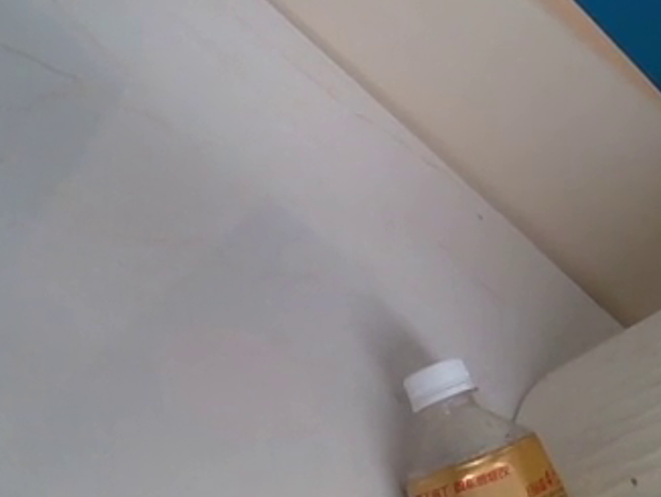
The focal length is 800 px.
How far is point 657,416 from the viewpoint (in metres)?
0.347

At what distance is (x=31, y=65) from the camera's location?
353 mm

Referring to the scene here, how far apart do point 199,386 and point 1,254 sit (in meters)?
0.093

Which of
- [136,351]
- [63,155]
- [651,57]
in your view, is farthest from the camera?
[651,57]

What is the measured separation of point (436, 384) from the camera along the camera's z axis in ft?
1.162

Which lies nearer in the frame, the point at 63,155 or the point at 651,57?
the point at 63,155

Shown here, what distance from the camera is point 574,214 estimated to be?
0.523 meters

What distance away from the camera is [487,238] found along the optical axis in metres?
0.508

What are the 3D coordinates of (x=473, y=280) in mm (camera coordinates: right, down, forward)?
(86, 20, 478)

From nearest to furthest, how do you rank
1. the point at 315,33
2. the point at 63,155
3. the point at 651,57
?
the point at 63,155 → the point at 651,57 → the point at 315,33

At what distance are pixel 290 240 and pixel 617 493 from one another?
0.194 metres

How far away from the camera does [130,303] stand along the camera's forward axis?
0.326 meters

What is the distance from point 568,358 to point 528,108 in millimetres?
158

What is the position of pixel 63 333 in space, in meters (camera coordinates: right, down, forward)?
(-0.101, 0.033, 0.301)

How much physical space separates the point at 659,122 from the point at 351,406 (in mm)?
251

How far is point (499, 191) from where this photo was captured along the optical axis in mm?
527

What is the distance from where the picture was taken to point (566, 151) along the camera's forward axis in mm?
495

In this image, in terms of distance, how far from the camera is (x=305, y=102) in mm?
460

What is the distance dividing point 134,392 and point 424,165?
0.857 ft

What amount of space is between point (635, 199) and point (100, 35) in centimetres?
33.1

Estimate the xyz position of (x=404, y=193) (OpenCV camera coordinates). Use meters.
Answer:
(0.044, -0.032, 0.477)

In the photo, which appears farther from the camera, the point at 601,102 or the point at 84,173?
the point at 601,102

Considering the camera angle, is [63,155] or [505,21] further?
[505,21]
